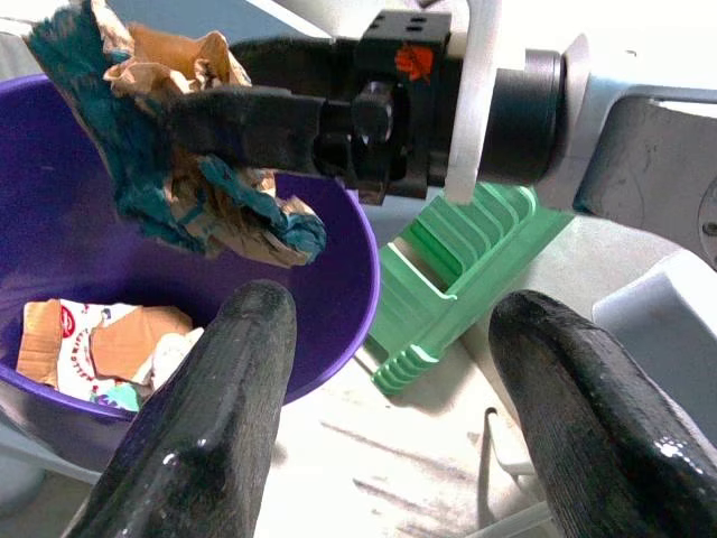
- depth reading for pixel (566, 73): 133 mm
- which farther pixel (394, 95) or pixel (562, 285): Pixel (562, 285)
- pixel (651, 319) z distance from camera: 204 mm
